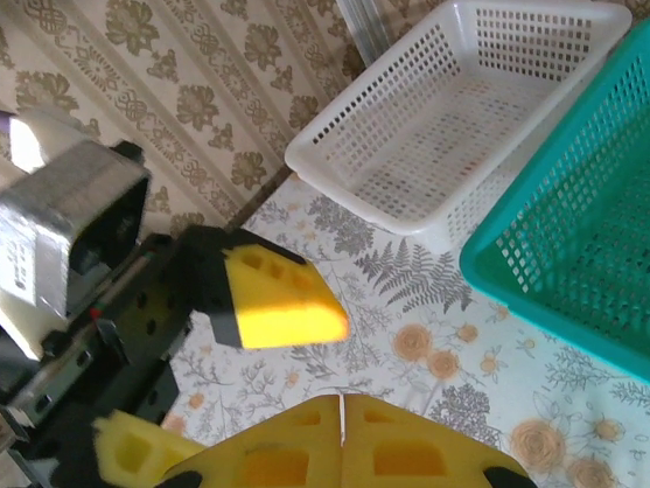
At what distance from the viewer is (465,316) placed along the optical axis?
458mm

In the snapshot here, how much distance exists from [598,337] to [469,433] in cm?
15.4

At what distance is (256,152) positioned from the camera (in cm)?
77.1

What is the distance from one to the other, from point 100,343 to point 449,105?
0.596 metres

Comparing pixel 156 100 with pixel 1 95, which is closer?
pixel 1 95

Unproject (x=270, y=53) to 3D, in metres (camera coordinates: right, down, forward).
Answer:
(-0.086, -0.301, 0.720)

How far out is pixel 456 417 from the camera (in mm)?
405

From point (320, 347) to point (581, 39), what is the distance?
0.463m

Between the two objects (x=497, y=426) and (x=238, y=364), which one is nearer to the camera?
(x=497, y=426)

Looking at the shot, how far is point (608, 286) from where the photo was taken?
406 mm

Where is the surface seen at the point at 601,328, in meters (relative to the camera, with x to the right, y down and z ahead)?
(0.241, 0.074, 0.388)

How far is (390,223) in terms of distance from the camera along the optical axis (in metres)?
0.433

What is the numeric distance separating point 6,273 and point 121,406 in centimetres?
7.2

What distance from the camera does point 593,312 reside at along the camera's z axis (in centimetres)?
40.1

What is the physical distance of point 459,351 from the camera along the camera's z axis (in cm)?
44.0

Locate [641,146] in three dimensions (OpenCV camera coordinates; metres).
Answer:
(0.332, -0.102, 0.465)

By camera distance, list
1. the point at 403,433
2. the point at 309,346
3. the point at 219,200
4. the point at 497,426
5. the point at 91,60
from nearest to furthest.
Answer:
the point at 403,433
the point at 497,426
the point at 309,346
the point at 91,60
the point at 219,200

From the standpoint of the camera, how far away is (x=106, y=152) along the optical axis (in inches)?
5.60

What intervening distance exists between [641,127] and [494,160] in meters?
0.185

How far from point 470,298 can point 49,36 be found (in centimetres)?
57.0

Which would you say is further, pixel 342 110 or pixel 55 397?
pixel 342 110

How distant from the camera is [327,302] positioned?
0.205 metres

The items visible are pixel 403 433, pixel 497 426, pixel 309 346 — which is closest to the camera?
pixel 403 433
